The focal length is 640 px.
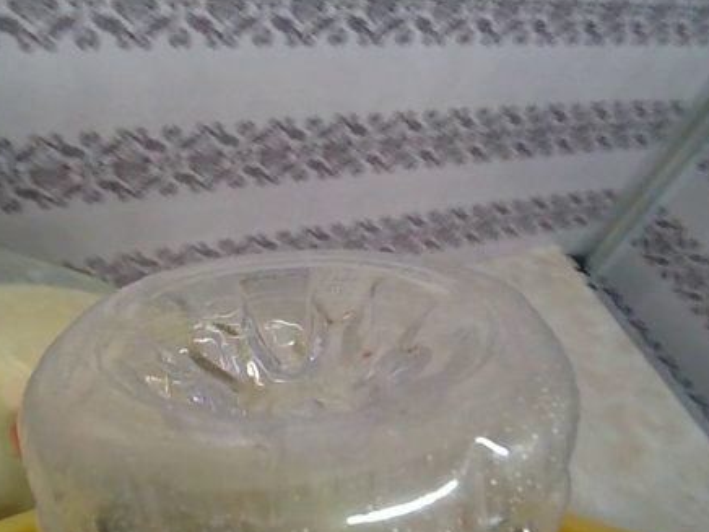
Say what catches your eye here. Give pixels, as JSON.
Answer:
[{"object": "clear bottle", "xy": [301, 440]}]

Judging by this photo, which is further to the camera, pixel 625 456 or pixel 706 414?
pixel 706 414

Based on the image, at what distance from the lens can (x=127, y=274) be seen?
1.875ft

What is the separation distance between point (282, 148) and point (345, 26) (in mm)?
114

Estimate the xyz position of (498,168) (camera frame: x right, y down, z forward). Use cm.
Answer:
(15.2, -10.4, 70.3)

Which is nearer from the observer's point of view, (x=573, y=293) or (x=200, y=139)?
(x=200, y=139)

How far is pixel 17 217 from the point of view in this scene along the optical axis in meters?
0.471

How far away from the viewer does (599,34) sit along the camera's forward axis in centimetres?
60.8

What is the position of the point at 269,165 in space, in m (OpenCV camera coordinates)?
(-0.074, -0.086, 0.550)

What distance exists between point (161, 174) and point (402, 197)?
260mm

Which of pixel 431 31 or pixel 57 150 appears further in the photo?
pixel 431 31

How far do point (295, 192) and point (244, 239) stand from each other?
2.65 inches

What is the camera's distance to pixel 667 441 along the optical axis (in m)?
0.722

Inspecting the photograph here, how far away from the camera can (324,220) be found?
0.640 metres

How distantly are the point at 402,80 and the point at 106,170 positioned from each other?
0.251 metres

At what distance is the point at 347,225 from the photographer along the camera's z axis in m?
0.664

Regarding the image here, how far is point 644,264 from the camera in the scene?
876mm

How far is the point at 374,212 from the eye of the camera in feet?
2.187
